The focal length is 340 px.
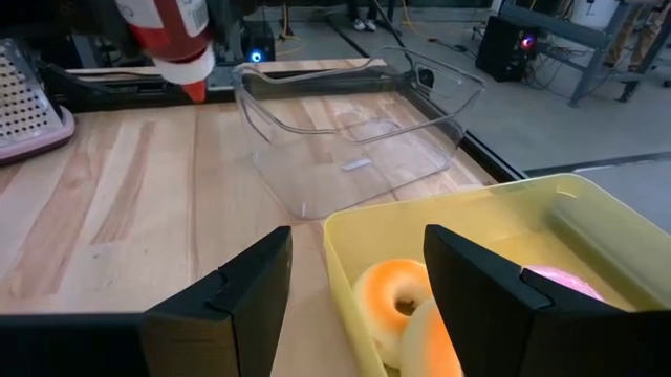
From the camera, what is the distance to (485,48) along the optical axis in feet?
10.321

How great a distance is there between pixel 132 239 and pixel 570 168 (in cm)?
238.3

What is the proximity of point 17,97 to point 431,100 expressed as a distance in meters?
0.542

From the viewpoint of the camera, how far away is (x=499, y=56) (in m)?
3.021

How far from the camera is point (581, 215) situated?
31.2 centimetres

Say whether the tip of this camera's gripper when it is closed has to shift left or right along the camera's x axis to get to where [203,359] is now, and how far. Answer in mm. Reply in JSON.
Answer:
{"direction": "left", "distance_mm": 29}

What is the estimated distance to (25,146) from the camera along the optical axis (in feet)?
1.254

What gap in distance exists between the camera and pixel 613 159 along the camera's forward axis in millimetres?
2150

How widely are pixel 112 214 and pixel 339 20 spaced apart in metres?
4.487

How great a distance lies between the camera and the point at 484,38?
3142 mm

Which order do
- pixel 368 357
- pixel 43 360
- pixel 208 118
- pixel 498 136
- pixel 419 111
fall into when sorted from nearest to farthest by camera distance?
pixel 43 360, pixel 368 357, pixel 208 118, pixel 419 111, pixel 498 136

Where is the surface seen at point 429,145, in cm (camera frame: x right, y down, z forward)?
(10.9, -4.8, 39.5)

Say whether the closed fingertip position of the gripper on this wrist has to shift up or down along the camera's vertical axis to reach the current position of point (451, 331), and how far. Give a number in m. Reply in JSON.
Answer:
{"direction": "down", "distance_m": 0.020}

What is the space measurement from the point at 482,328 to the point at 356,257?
209 millimetres

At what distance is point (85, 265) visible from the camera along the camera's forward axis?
283 millimetres

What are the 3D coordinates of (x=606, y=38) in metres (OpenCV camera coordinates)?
(1.999, -1.090, 2.478)

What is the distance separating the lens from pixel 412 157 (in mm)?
391

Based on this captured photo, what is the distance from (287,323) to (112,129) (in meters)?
0.389

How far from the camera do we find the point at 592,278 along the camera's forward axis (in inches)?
11.75

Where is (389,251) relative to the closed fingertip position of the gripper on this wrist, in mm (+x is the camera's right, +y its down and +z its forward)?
(36, 38, 185)

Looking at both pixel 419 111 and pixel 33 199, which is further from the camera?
pixel 419 111

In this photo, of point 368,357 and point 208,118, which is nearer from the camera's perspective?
point 368,357

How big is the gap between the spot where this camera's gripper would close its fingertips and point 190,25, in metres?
0.112

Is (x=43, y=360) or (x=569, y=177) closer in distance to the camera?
(x=43, y=360)

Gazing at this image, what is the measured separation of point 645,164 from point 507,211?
2.578 m

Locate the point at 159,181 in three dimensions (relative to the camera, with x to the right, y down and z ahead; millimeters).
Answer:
(-196, -5, 379)

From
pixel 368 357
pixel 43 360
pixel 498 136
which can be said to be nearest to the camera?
pixel 43 360
